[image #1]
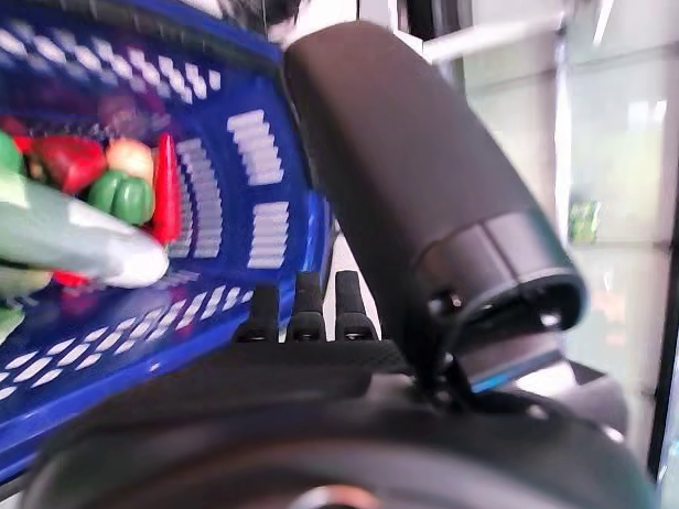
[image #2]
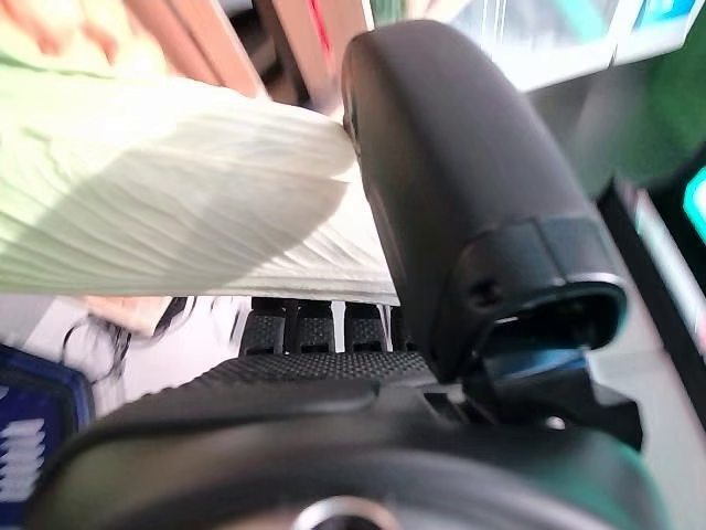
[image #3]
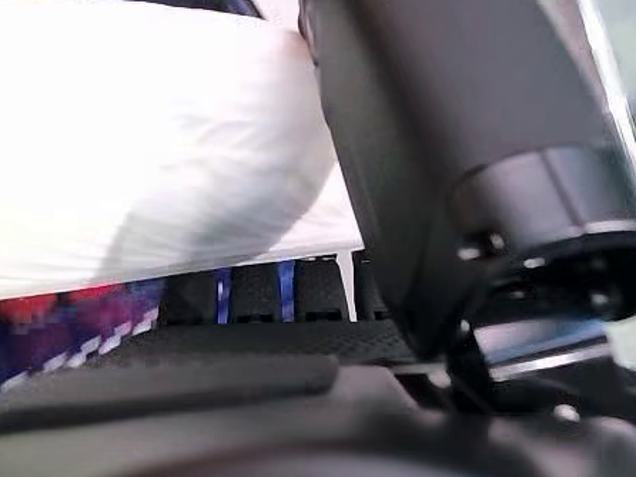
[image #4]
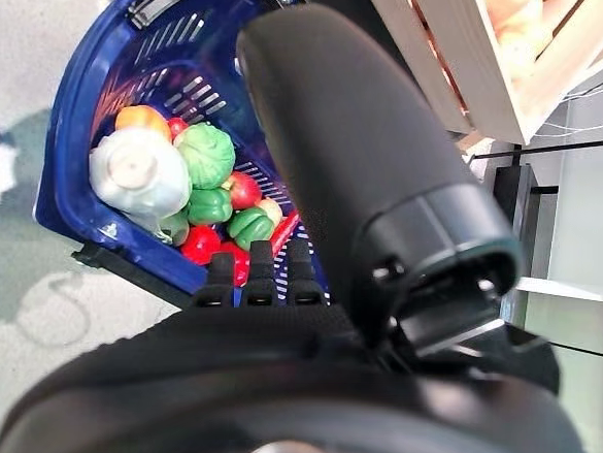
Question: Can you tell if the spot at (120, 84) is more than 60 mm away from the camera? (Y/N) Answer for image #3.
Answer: Y.

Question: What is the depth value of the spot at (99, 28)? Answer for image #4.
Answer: 202 mm.

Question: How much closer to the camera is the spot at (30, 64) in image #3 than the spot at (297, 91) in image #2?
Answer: 427 mm.

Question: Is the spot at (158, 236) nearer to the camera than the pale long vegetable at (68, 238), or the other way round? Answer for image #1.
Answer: The pale long vegetable at (68, 238).

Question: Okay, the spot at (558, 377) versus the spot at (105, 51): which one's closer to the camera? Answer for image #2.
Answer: The spot at (558, 377).

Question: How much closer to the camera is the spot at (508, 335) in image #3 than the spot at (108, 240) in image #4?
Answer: 154 mm.

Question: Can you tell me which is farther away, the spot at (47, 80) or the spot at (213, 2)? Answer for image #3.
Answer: The spot at (213, 2).

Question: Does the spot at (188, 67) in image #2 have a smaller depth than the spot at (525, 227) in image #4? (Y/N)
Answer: Y.

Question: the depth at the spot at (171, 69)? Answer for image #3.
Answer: 95 mm.

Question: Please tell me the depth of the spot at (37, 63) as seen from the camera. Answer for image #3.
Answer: 90 mm.

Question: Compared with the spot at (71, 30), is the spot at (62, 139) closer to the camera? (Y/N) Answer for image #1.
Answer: N.

